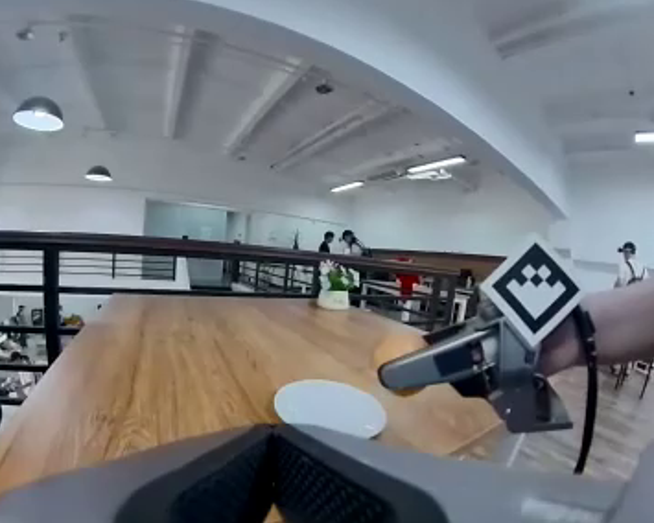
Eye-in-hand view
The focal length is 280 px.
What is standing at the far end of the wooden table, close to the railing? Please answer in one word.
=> Plant
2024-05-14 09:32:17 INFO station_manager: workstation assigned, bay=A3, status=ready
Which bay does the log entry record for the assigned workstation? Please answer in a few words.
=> Bay A3
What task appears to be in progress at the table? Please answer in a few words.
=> Placing a round item onto a plate
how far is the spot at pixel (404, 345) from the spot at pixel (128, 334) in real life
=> 0.56 m
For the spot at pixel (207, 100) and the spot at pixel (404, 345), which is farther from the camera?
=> The spot at pixel (207, 100)
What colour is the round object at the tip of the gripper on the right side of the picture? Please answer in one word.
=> Orange
